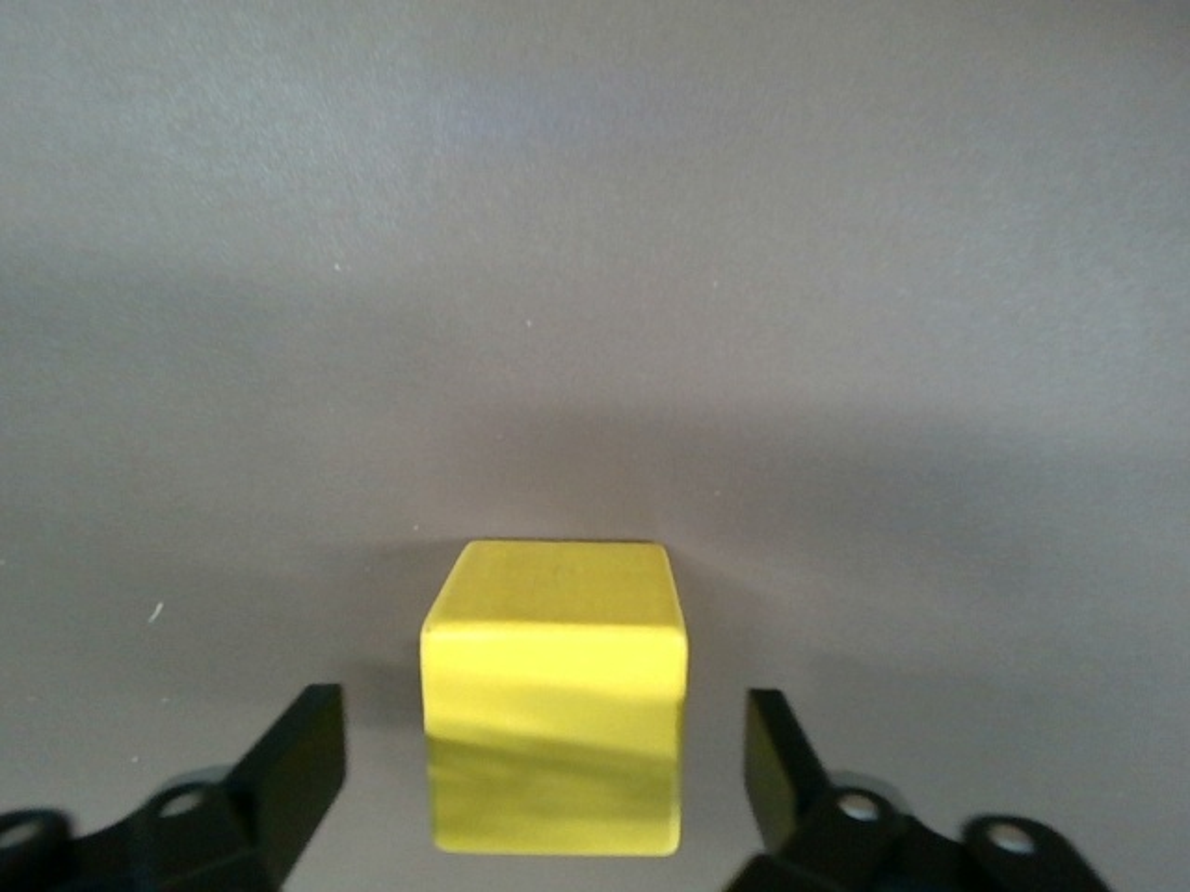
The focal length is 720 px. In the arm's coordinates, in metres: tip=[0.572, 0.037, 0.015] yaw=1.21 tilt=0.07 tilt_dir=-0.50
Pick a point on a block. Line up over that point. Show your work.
Block: pixel (553, 697)
Going straight down, the gripper lands at: (552, 710)
Error right in the picture ≈ 0.003 m
Error up in the picture ≈ 0.020 m
Picture right, in the arm's axes = (cos(yaw), sin(yaw)) = (cos(1.21), sin(1.21)) = (0.353, 0.936)
Picture up, in the arm's axes = (-sin(yaw), cos(yaw)) = (-0.936, 0.353)
Move = error right × picture right + error up × picture up = 0.003 × (0.353, 0.936) + 0.020 × (-0.936, 0.353) = (-0.018, 0.010) m
Goal = tip + move = (0.572, 0.037) + (-0.018, 0.010) = (0.554, 0.047) m
Length of the move = √((-0.018)² + 0.010²) = 0.021 m
Lined up before moving (within 0.02 m)? 0.021 ≥ 0.02, so no
